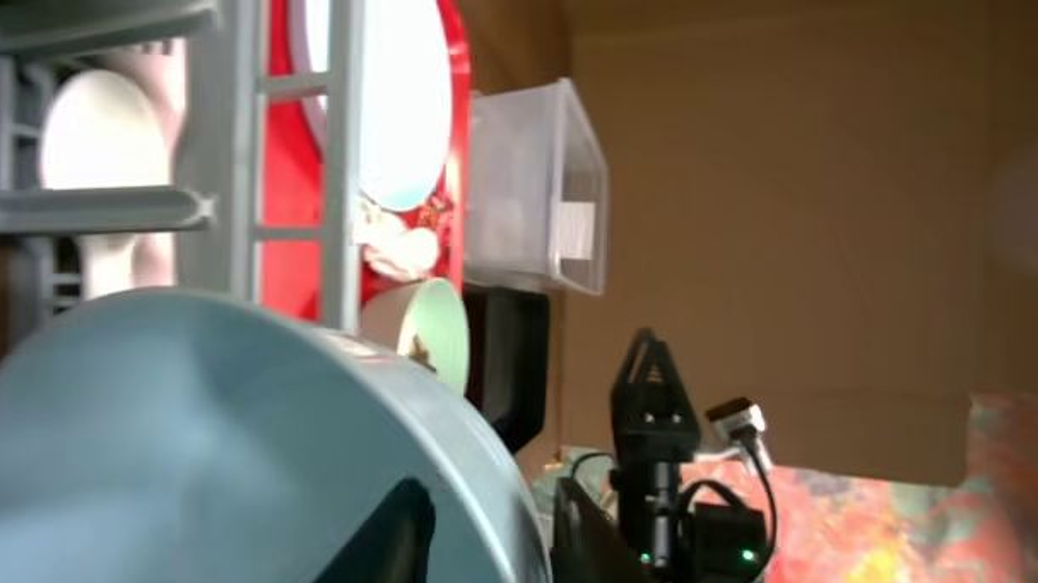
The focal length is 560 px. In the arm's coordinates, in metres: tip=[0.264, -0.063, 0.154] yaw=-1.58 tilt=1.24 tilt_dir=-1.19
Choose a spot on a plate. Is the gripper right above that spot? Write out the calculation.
Plate: at (200, 462)
Where the gripper would land: (65, 429)
Offset right in the image: about 0.023 m
Offset up in the image: about -0.014 m
Image right, in the arm's axes = (cos(yaw), sin(yaw)) = (cos(-1.58), sin(-1.58)) = (-0.009, -1.000)
Image up, in the arm's axes = (-sin(yaw), cos(yaw)) = (1.000, -0.009)
Move = offset right * image right + offset up * image up = 0.023 * (-0.009, -1.000) + (-0.014) * (1.000, -0.009) = (-0.014, -0.023) m
New position = tip + move = (0.264, -0.063) + (-0.014, -0.023) = (0.250, -0.086) m
Length of the move = sqrt((-0.014)^2 + (-0.023)^2) = 0.027 m
Lined up (within 0.02 m)? 0.027 >= 0.02, so no
